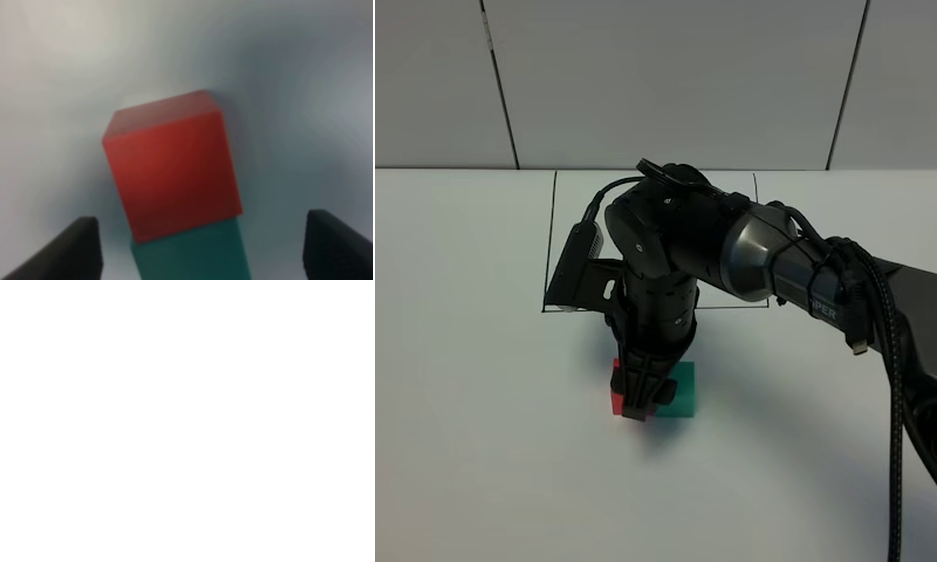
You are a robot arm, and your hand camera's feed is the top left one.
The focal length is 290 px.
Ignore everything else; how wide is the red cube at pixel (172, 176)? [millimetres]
Approximately 40 millimetres.
